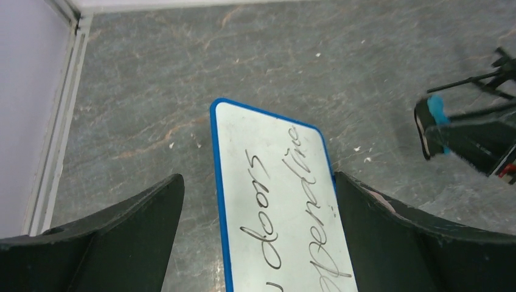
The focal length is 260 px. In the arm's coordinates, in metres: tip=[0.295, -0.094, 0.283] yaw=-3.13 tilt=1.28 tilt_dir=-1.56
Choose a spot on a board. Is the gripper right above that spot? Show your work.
Board: pixel (258, 180)
Where the gripper would land: (261, 215)
Gap right in the picture ~ -0.002 m
Gap up in the picture ~ 0.039 m
Picture right, in the arm's axes = (cos(yaw), sin(yaw)) = (cos(-3.13), sin(-3.13)) = (-1.000, -0.012)
Picture up, in the arm's axes = (-sin(yaw), cos(yaw)) = (0.012, -1.000)
Move = gap right * picture right + gap up * picture up = -0.002 * (-1.000, -0.012) + 0.039 * (0.012, -1.000) = (0.002, -0.039) m
Goal = tip + move = (0.295, -0.094) + (0.002, -0.039) = (0.297, -0.133) m
Distance to move = sqrt(0.002**2 + (-0.039)**2) = 0.039 m
Lined up (within 0.02 m)? 0.039 >= 0.02, so no
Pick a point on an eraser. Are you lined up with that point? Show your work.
Eraser: pixel (435, 109)
Where the gripper would land: (261, 215)
Gap right in the picture ~ 0.210 m
Gap up in the picture ~ 0.121 m
Picture right, in the arm's axes = (cos(yaw), sin(yaw)) = (cos(-3.13), sin(-3.13)) = (-1.000, -0.012)
Picture up, in the arm's axes = (-sin(yaw), cos(yaw)) = (0.012, -1.000)
Move = gap right * picture right + gap up * picture up = 0.210 * (-1.000, -0.012) + 0.121 * (0.012, -1.000) = (-0.209, -0.124) m
Goal = tip + move = (0.295, -0.094) + (-0.209, -0.124) = (0.086, -0.218) m
Distance to move = sqrt((-0.209)**2 + (-0.124)**2) = 0.243 m
Lined up (within 0.02 m)? 0.243 >= 0.02, so no
